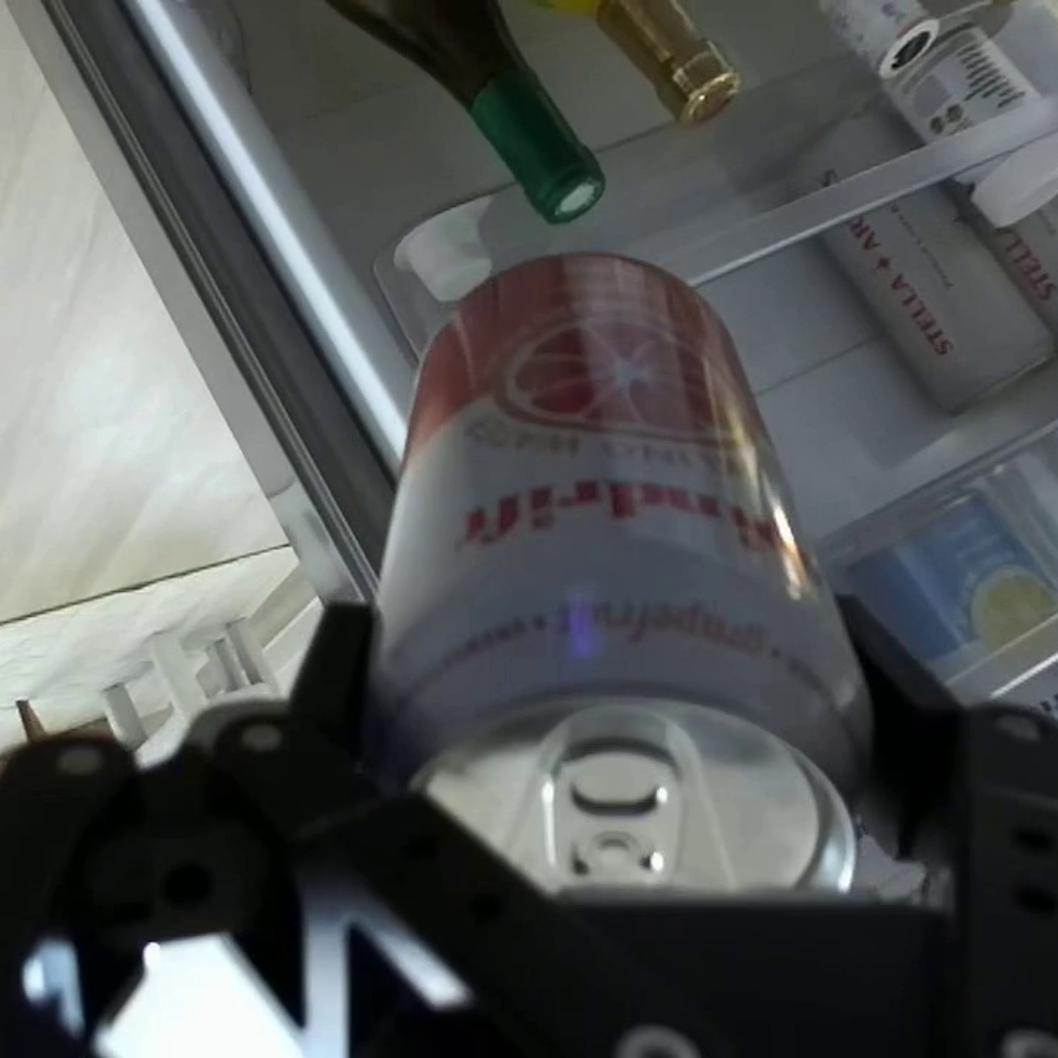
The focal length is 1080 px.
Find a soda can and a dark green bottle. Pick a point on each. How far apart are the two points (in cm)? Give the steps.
Soda can: at (613, 485), depth ≈ 13.8 cm
Dark green bottle: at (540, 146), depth ≈ 40.9 cm
Gap in the image plane ≈ 14.4 cm
Depth gap = 40.9 - 13.8 = 27.1 cm
Distance = √(gap in the image plane² + depth gap²) = √(14.4² + 27.1²) = 30.7 cm
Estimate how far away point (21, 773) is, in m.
0.11
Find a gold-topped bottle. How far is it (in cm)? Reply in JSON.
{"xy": [682, 66], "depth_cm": 43.5}
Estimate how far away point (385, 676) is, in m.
0.14
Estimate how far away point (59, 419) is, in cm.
228.5
